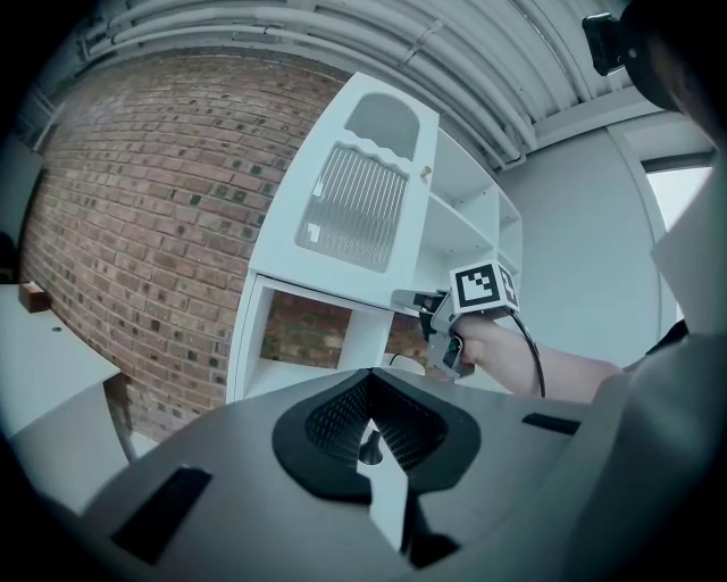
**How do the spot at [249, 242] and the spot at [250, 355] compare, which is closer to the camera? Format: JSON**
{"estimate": "spot at [250, 355]"}

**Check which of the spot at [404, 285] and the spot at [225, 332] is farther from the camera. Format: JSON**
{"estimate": "spot at [225, 332]"}

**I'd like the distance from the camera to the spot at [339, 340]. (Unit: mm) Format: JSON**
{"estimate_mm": 634}

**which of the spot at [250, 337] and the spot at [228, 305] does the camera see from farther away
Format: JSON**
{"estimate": "spot at [228, 305]"}

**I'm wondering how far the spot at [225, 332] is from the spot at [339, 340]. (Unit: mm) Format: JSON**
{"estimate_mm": 409}

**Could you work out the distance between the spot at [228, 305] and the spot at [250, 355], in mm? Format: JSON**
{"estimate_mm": 313}

